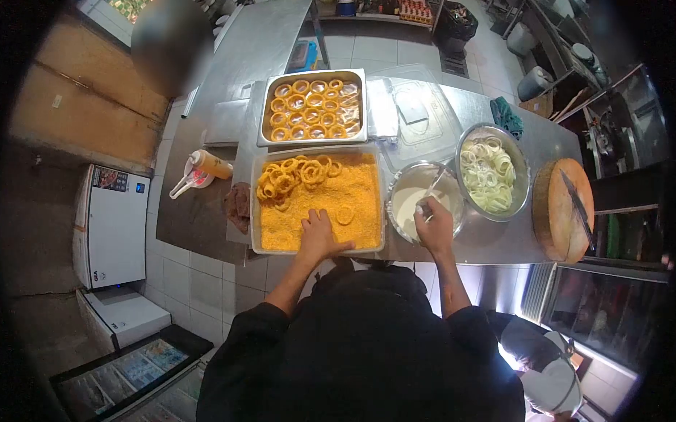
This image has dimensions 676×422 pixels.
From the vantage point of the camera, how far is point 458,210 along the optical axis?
528 mm

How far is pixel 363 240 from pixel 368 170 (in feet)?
0.639

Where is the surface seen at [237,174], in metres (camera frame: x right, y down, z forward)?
(-0.331, -0.119, 0.670)

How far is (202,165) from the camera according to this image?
58.9 cm

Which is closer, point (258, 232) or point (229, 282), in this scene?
point (258, 232)

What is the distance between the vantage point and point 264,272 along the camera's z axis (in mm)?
1513

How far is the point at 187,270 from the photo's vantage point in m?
1.562

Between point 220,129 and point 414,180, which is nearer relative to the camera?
point 414,180

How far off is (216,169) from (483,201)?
2.838 ft

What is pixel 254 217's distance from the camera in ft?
1.963

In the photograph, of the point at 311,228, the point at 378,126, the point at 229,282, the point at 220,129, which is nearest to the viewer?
the point at 311,228

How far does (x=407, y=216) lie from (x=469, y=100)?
1.572ft

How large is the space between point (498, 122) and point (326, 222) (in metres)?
0.684

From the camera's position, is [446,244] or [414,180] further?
[414,180]

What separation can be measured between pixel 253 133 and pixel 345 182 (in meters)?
0.359

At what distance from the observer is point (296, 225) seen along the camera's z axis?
0.622m

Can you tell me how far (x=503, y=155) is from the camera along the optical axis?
53.4 centimetres

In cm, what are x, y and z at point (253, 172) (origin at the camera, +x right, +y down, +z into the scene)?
(-24.1, -11.0, 59.5)

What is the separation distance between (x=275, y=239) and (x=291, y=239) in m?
0.050

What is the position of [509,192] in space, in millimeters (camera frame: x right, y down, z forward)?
(520, -57, 526)

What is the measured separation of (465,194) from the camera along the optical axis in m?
0.495

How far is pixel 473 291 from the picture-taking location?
1369mm

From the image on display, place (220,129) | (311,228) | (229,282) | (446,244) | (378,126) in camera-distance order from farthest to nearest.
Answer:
(229,282), (220,129), (378,126), (311,228), (446,244)
